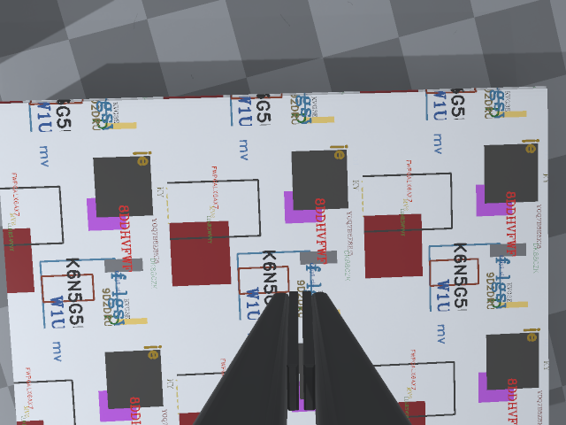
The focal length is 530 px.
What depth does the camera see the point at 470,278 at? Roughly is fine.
Measured from the camera, the point at 470,278 is 21 cm away.
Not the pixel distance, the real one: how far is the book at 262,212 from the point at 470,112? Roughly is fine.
Measured point to point, the book at 262,212 and the point at 470,112 are 9 cm apart.
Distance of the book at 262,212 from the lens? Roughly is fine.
The book at 262,212 is at a depth of 21 cm.
